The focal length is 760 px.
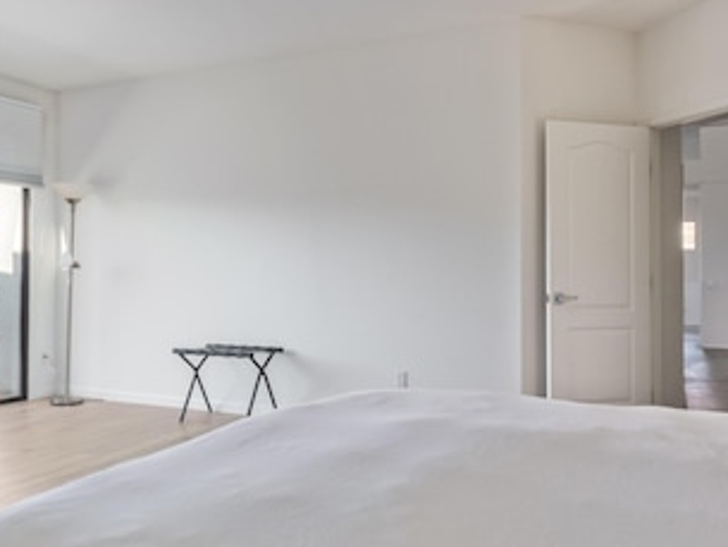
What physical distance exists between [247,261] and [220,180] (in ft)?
2.16

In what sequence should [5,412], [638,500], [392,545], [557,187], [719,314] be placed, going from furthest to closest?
[719,314]
[5,412]
[557,187]
[638,500]
[392,545]

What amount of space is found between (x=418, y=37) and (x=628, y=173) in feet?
5.25

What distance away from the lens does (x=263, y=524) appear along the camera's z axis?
132 cm

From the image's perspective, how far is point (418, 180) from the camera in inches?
199

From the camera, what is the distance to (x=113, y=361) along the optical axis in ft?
20.1

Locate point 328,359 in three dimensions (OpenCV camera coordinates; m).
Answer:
(-0.26, 0.58, 5.33)

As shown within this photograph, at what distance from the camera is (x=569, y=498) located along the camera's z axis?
1.52 meters

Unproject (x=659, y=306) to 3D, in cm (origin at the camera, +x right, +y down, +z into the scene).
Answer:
(191, 20, 517)

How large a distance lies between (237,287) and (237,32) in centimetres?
186

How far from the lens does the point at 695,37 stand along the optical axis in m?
4.51

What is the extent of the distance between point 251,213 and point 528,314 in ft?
6.91

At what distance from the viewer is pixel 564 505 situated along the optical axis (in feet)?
4.85

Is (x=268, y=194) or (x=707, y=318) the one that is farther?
(x=707, y=318)

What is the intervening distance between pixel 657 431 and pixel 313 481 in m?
1.01

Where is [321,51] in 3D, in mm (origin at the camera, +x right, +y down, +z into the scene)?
(-312, -1580, 5308)

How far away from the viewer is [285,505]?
142 cm

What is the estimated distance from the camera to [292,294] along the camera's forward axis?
5.46 meters

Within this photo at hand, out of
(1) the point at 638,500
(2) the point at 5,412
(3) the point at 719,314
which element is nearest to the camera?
(1) the point at 638,500

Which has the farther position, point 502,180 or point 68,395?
point 68,395

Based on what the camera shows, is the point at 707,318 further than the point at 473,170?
Yes

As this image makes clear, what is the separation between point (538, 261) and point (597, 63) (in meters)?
1.35

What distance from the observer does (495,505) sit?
4.83ft
